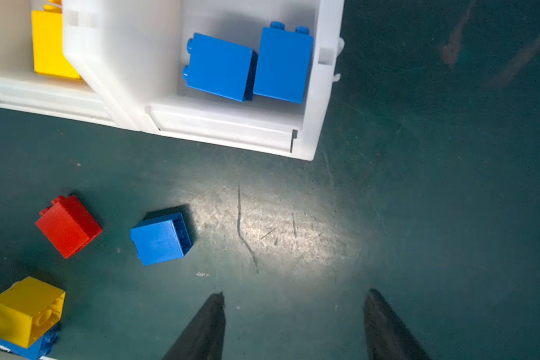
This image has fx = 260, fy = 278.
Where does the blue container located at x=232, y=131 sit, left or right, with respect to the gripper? left
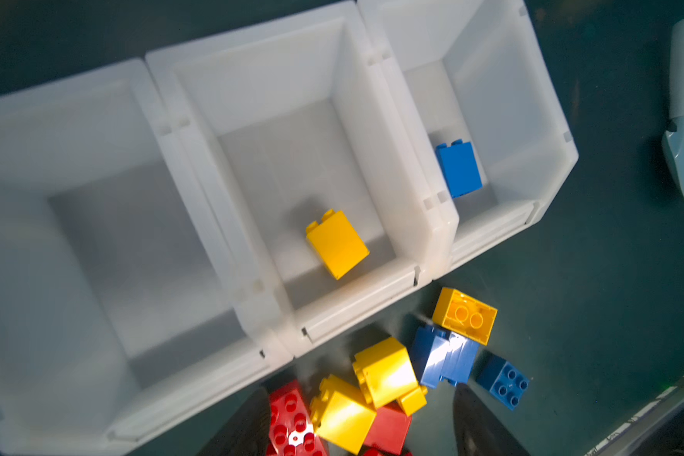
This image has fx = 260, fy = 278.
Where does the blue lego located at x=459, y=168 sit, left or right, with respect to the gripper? right
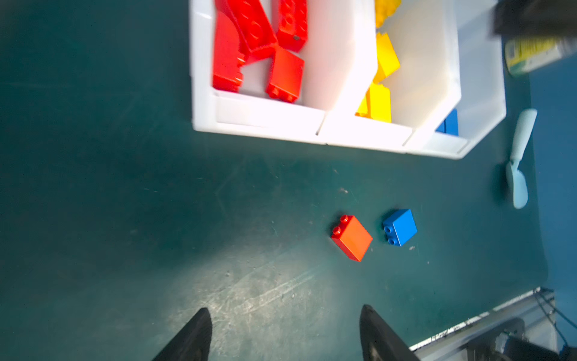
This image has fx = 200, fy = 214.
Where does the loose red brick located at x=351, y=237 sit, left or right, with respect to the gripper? right
